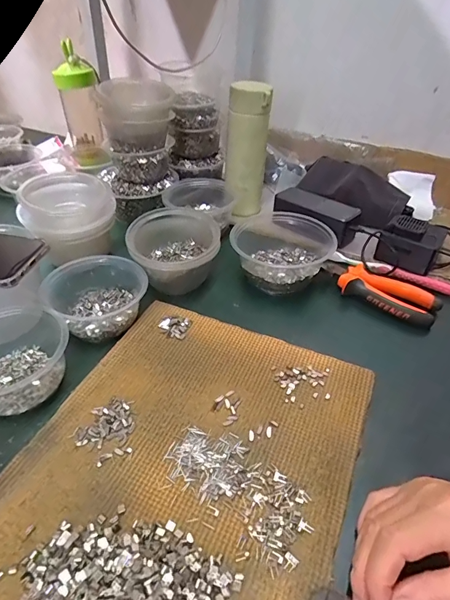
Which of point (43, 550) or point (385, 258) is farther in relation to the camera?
point (385, 258)

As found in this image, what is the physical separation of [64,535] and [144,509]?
0.189 ft

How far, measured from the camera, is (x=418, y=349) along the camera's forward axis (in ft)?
1.601

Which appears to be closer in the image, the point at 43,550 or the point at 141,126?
the point at 43,550

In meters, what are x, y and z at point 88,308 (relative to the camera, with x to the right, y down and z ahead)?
(-0.168, 0.010, 0.478)

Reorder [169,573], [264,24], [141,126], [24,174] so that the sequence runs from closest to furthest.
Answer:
[169,573]
[141,126]
[264,24]
[24,174]

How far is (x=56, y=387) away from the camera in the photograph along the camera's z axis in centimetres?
38.6

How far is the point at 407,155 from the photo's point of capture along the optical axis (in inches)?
25.96

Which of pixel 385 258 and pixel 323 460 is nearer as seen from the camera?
pixel 323 460

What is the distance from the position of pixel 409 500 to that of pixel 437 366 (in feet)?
0.869

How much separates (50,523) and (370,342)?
0.404 meters

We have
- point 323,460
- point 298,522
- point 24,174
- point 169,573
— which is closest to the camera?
point 169,573

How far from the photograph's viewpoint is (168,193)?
59.6 cm

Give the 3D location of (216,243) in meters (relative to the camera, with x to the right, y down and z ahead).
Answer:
(-0.011, -0.071, 0.488)

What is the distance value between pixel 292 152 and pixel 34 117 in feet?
2.248

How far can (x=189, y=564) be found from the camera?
26.7cm

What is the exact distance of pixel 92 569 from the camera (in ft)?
0.846

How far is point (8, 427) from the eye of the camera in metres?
0.363

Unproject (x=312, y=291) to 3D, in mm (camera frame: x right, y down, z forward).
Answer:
(119, -12, 527)

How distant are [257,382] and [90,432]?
164mm

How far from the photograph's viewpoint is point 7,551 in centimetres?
28.1

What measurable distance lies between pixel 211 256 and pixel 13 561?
1.125ft

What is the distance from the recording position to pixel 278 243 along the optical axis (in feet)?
2.002
